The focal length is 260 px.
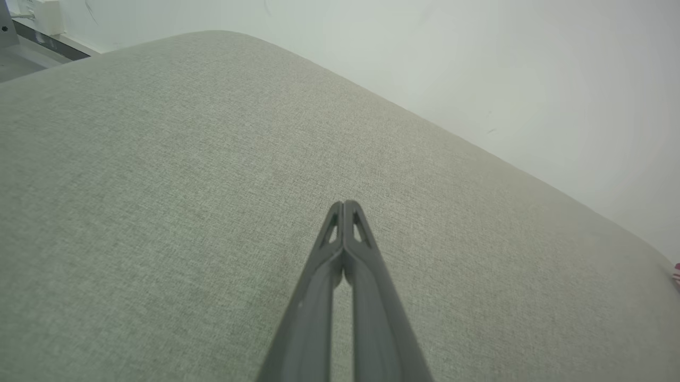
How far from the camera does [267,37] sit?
0.568 m

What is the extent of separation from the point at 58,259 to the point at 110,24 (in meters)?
0.795

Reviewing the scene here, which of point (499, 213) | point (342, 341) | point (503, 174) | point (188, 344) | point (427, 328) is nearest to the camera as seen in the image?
point (188, 344)

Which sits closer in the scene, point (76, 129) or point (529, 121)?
point (76, 129)

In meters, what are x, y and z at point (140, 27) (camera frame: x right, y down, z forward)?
(-0.487, -0.424, 0.595)

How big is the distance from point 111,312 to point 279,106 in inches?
8.59

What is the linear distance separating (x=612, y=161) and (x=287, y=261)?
81.9cm

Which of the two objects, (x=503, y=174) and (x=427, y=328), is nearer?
(x=427, y=328)

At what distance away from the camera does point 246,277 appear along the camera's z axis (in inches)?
6.03

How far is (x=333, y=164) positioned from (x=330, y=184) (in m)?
0.027

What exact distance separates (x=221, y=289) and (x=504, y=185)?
0.360 m

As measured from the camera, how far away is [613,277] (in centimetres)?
29.3

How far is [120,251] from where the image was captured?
13.9 centimetres

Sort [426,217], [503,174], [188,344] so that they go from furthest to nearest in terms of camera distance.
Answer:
1. [503,174]
2. [426,217]
3. [188,344]

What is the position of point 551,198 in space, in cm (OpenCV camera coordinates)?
(33.4, -0.4, 39.4)

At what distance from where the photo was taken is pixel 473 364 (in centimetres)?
16.7

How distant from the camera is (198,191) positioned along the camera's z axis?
0.574ft

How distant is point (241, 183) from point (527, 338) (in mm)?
251

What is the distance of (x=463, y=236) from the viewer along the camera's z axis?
0.234m

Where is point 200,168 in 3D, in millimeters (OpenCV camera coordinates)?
(-102, -24, 186)

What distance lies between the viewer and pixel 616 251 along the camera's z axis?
0.354 metres

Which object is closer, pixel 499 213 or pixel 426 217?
pixel 426 217

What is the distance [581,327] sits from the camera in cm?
21.9
